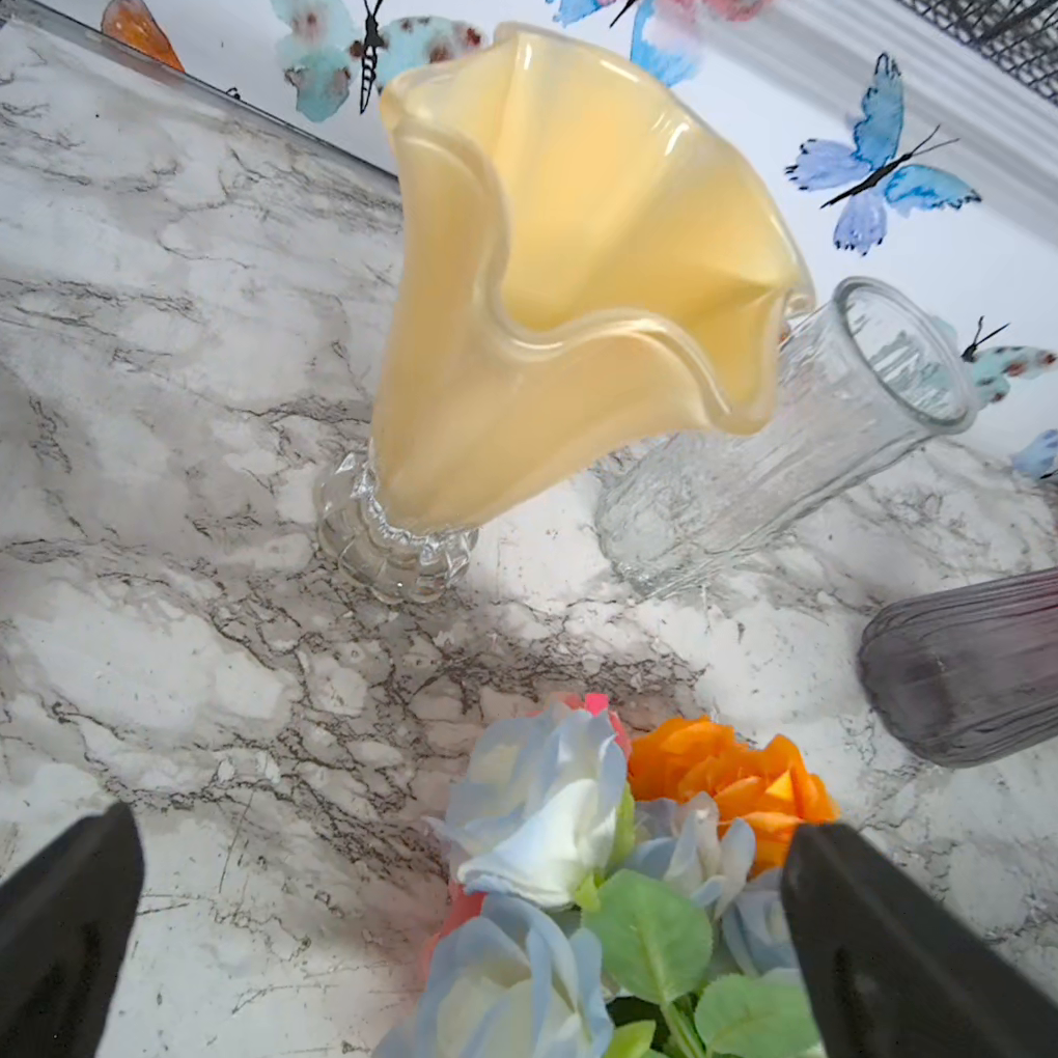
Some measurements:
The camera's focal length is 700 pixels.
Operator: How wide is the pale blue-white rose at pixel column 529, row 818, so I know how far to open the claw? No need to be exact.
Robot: About 5cm, judging by the image.
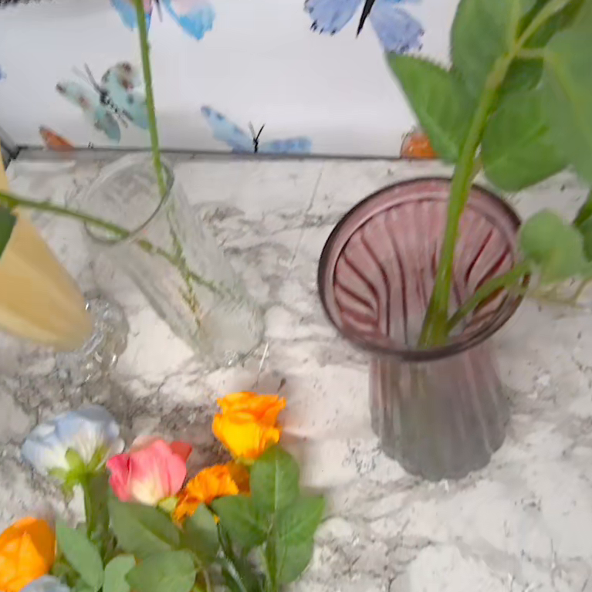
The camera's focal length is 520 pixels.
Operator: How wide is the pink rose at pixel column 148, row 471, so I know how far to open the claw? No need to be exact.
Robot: About 6cm, judging by the image.
